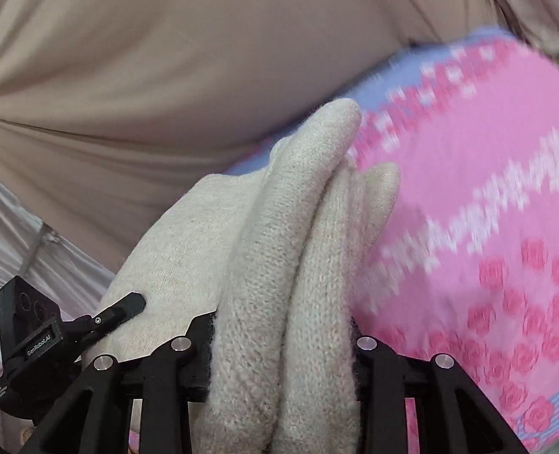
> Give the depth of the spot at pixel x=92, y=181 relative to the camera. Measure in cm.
73.2
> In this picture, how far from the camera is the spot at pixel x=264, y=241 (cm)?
9.1
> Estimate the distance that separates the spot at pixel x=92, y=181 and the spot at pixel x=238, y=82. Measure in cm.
60.9
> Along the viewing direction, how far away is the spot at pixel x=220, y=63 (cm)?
47.0
